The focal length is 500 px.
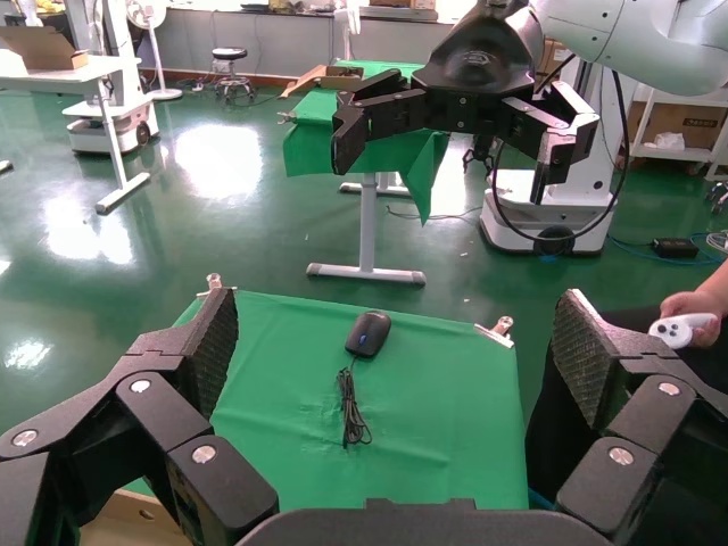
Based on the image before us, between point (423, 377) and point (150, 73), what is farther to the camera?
point (150, 73)

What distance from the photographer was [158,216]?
2.671 meters

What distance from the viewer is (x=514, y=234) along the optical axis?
97.72 inches

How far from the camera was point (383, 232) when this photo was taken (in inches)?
104.78

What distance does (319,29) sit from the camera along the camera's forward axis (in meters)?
4.967

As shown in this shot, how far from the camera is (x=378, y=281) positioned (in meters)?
2.276

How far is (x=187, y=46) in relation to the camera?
17.046 feet

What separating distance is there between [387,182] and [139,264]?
1575 millimetres

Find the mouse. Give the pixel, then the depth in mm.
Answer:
(369, 332), 862 mm

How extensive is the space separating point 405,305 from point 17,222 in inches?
80.83

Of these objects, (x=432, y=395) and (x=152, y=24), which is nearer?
(x=432, y=395)

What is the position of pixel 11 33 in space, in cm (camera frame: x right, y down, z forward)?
(-161.9, -110.1, 226.9)

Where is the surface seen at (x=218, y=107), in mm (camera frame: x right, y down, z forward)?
(-1285, -1465, 4389)

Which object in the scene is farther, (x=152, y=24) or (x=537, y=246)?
(x=152, y=24)

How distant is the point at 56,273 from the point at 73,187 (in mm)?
972

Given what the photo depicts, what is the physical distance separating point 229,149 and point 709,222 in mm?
3167

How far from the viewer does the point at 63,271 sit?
221.2cm

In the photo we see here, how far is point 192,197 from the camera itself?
2.883m
